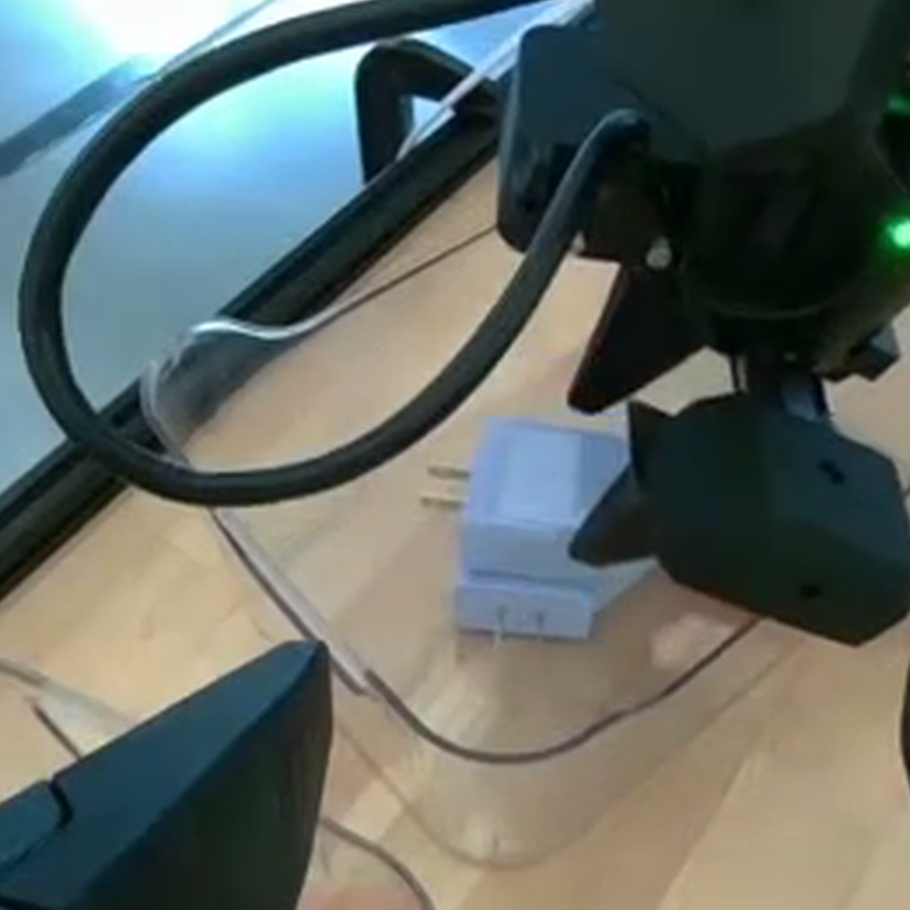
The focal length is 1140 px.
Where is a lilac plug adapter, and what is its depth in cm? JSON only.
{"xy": [530, 533], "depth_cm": 35.6}
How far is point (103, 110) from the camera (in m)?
1.994
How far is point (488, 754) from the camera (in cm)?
36.3
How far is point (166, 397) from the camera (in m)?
0.431
